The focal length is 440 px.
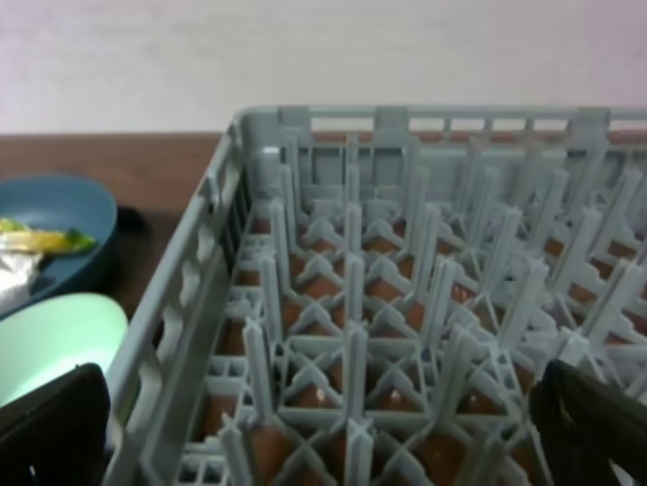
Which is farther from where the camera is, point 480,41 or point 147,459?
point 480,41

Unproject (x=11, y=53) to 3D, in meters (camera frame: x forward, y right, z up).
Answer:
(0.538, -0.395, 0.240)

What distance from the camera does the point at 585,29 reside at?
0.503 m

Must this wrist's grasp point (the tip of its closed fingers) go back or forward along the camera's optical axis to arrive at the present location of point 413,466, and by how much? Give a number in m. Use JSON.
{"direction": "forward", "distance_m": 0.144}

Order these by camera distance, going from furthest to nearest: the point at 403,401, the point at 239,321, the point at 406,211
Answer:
1. the point at 406,211
2. the point at 239,321
3. the point at 403,401

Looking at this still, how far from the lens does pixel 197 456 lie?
0.244 m

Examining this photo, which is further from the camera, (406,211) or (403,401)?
(406,211)

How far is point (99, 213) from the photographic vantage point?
392mm

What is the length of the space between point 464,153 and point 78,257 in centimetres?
37.0

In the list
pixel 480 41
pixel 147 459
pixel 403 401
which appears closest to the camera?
pixel 147 459

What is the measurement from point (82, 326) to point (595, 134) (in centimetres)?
47.5

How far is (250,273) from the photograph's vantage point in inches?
14.61

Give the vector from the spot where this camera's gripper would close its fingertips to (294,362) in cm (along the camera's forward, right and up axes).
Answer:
(20.5, -1.8, -4.7)

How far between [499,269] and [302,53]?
0.356m

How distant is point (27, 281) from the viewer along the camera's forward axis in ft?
1.097

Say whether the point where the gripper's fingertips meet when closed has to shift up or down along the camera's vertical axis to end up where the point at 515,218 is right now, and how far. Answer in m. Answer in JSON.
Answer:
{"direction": "up", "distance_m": 0.051}

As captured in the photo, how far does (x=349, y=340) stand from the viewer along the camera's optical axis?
21.6cm

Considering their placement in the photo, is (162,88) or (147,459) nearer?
(147,459)

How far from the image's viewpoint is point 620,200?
35.9 centimetres

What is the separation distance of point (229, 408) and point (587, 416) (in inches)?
9.46

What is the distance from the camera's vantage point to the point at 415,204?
365 mm

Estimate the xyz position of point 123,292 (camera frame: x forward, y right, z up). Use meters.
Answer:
(0.362, -0.168, -0.041)

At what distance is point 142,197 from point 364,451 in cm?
38.7

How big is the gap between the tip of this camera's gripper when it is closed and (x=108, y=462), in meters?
0.134

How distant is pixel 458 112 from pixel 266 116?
0.595 feet

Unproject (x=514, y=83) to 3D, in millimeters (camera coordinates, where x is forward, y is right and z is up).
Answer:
(543, 236, 198)

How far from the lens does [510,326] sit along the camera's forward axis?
28.6cm
